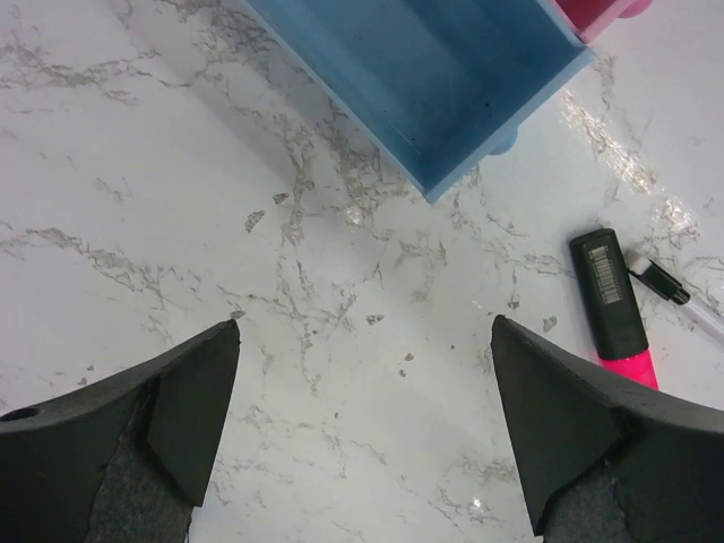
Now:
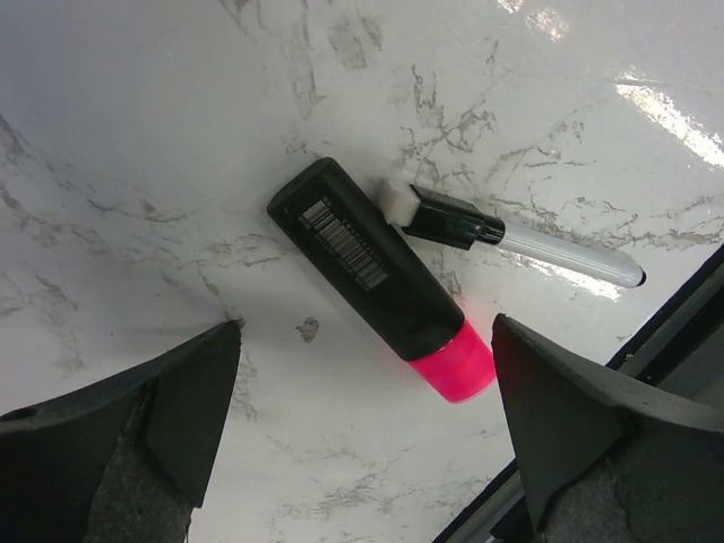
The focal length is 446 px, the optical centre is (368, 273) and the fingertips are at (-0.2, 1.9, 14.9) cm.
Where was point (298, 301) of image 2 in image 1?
[553, 303]
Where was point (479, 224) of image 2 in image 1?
[677, 288]
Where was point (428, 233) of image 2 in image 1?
[650, 282]
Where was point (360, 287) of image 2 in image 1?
[602, 300]
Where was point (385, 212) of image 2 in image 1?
[628, 265]
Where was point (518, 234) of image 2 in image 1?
[696, 304]
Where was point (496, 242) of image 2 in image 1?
[681, 304]
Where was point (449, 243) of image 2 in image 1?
[658, 293]
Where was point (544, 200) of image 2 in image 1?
[714, 291]
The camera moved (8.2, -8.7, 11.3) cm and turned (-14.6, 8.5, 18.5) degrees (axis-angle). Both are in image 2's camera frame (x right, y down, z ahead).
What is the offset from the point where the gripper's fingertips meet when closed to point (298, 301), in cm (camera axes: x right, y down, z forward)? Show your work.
Same point in image 1: (553, 303)
Lens distortion: small
Without the rotation = (553, 303) rotated by (14.6, -8.5, -18.5) degrees = (466, 142)
Shift in x = 466 − 298 = 168 px
Pixels from centre = 466 − 368 = 98 px
Depth = (focal length × move right − pixels from centre × move ahead) ÷ shift = (446 × 8.2 − 98 × 11.3) ÷ 168 = (3657.2 − 1107.4) ÷ 168 = 2549.8 ÷ 168 = 15.2 cm
Right of the camera = (x − centre x) × depth ÷ focal length = (298 − 368) × 15.2 ÷ 446 = -2.4 cm
Down from the camera = (y − centre y) × depth ÷ focal length = (301 − 273) × 15.2 ÷ 446 = 1.0 cm
Offset = (right, down, depth) − fingertips = (-2.4, 1.0, 15.2) − (-0.2, 1.9, 14.9) = (-2.2, -0.9, 0.3) cm
Would closing now pinch that exact spot? maybe
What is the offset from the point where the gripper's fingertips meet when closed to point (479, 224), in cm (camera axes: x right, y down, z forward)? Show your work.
Same point in image 1: (677, 288)
Lens distortion: small
Without the rotation = (677, 288) rotated by (14.6, -8.5, -18.5) degrees = (572, 92)
Shift in y = 92 − 224 = -132 px
Pixels from centre = 92 − 273 = -181 px
Depth = (focal length × move down − pixels from centre × move ahead) ÷ shift = (446 × (-8.7) − (-181) × 11.3) ÷ (-132) = (-3880.2 − (-2045.3)) ÷ (-132) = -1834.9 ÷ (-132) = 13.9 cm
Right of the camera = (x − centre x) × depth ÷ focal length = (479 − 368) × 13.9 ÷ 446 = 3.5 cm
Down from the camera = (y − centre y) × depth ÷ focal length = (224 − 273) × 13.9 ÷ 446 = -1.5 cm
Offset = (right, down, depth) − fingertips = (3.5, -1.5, 13.9) − (-0.2, 1.9, 14.9) = (3.7, -3.4, -1.0) cm
Would closing now pinch that exact spot? no
